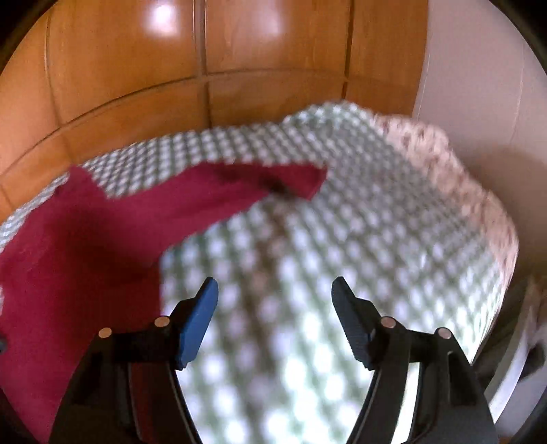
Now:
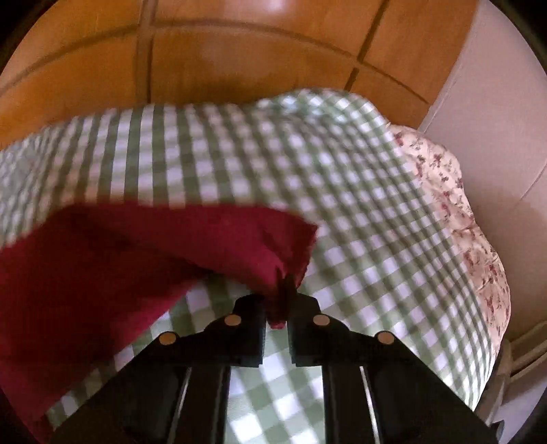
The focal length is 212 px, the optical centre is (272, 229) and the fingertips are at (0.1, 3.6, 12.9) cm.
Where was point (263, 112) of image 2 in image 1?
[288, 124]
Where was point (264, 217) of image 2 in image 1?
[292, 169]
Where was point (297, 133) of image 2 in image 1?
[311, 134]
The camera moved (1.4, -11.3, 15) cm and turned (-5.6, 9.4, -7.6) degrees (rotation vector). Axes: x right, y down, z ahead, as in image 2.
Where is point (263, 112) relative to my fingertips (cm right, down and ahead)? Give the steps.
Same point in image 1: (288, 124)
Lens distortion: too large to triangulate
Estimated depth ≈ 28.4 cm
Right of the camera ≈ -1.4 cm
Down from the camera ≈ -17.6 cm
Offset = (right, down, depth) - fingertips = (-1.4, -17.6, 28.4) - (0.1, 3.6, 12.9) = (-1.5, -21.2, 15.5) cm
Between the fingers? no
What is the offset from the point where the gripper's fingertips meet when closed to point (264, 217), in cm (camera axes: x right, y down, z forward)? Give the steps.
Same point in image 1: (292, 169)
Lens distortion: small
Without the rotation = (292, 169) rotated by (5.6, -9.4, 7.6) degrees = (267, 147)
Shift in y = 147 - 217 = -70 px
Pixels from centre = 147 - 229 = -82 px
Depth = (focal length × move down - pixels from centre × move ahead) / shift = (212 × (-11.3) - (-82) × 15) / (-70) = (-2395.6 - (-1230)) / (-70) = -1165.6 / (-70) = 16.7 cm
Right of the camera = (x - centre x) × depth / focal length = (264 - 272) × 16.7 / 212 = -0.6 cm
Down from the camera = (y - centre y) × depth / focal length = (217 - 229) × 16.7 / 212 = -0.9 cm
Offset = (right, down, depth) - fingertips = (-0.6, -0.9, 16.7) - (0.1, 3.6, 12.9) = (-0.7, -4.5, 3.8) cm
Between the fingers? no
